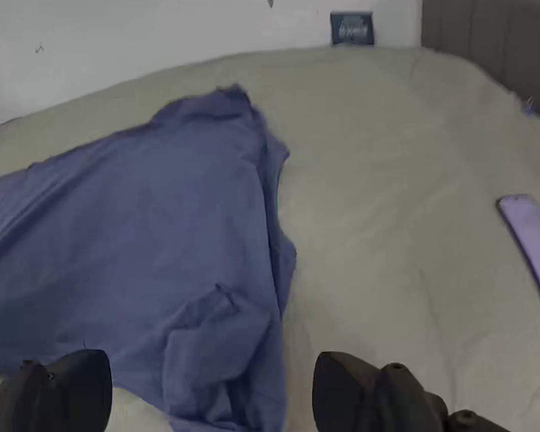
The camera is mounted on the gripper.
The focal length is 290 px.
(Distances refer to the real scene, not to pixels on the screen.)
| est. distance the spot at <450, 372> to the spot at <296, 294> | 173 mm. |
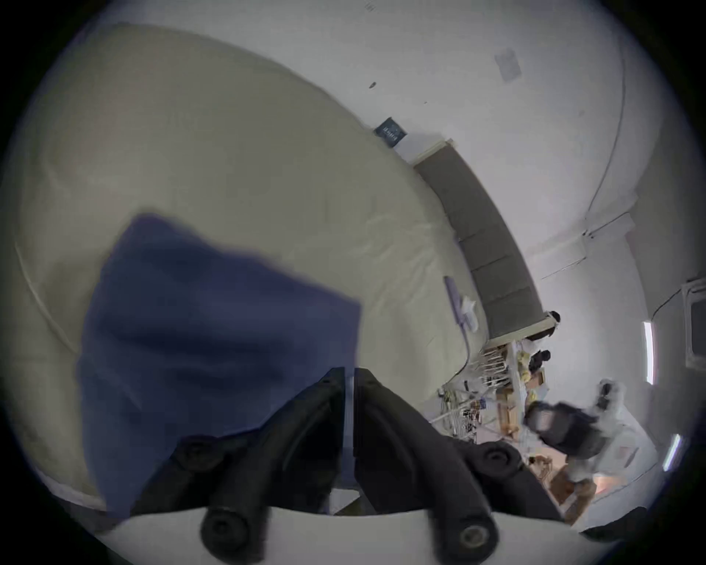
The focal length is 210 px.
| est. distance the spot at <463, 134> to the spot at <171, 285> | 1603 mm. |
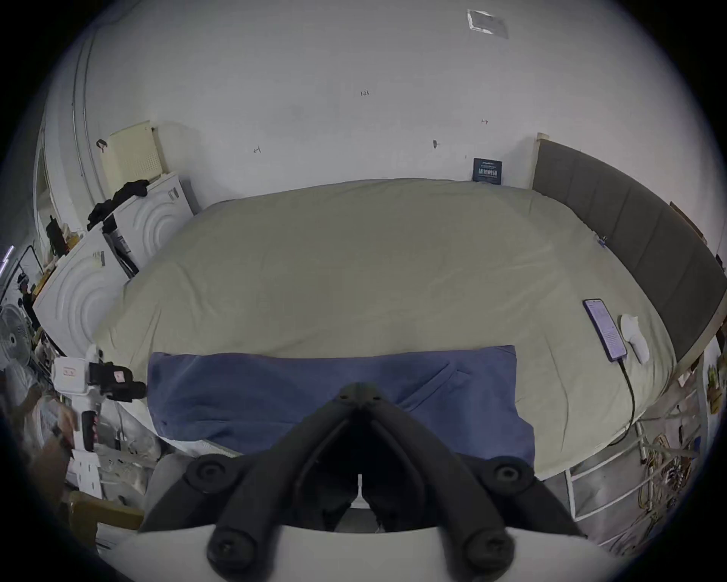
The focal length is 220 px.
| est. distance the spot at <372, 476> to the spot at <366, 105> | 1227 mm. |
